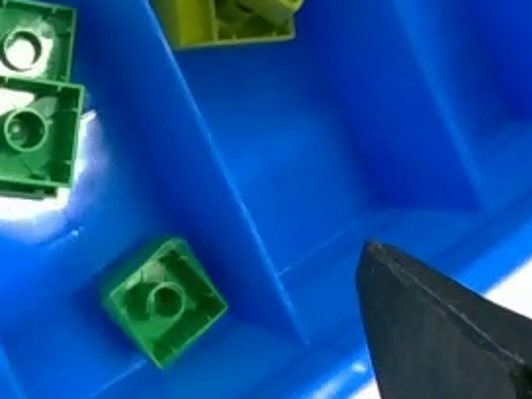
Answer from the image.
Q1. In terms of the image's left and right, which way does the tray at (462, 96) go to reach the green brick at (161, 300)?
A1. Left.

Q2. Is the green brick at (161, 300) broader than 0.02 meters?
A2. Yep.

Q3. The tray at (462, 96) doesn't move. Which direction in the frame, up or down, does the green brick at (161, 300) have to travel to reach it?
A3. Up.

